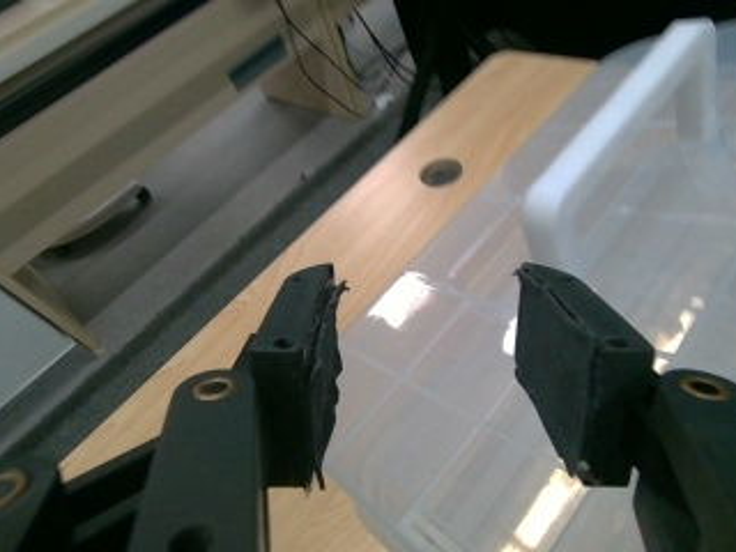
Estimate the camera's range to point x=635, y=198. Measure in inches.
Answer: Point x=635, y=198 sits about 17.1in away.
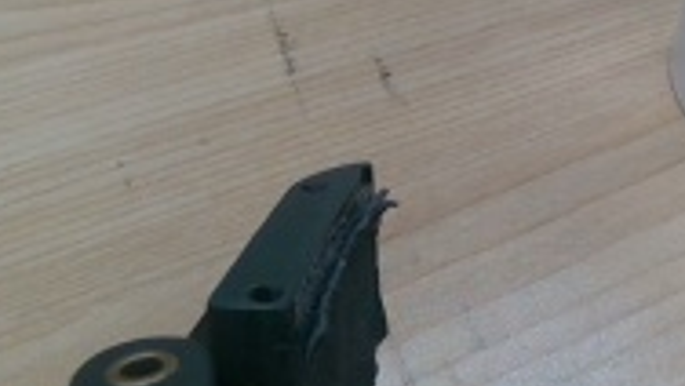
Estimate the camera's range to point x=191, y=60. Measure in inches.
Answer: Point x=191, y=60 sits about 8.1in away.
